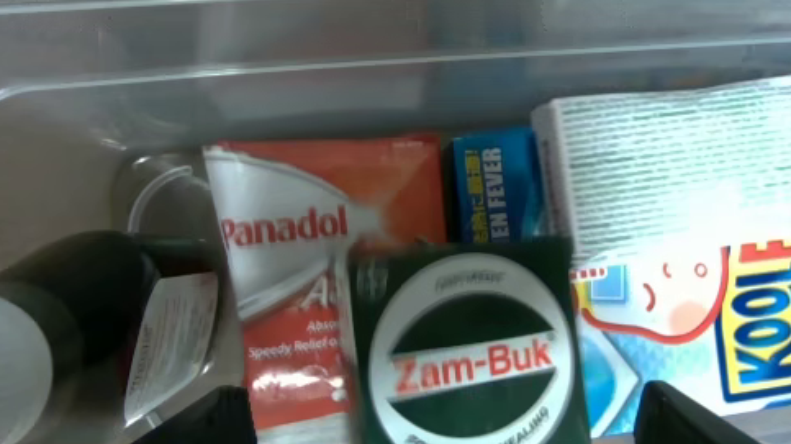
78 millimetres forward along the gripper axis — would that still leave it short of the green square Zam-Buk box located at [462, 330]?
No

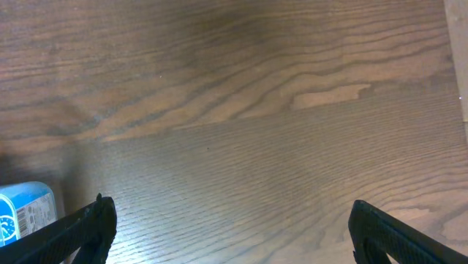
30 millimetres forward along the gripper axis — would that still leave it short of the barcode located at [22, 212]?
Yes

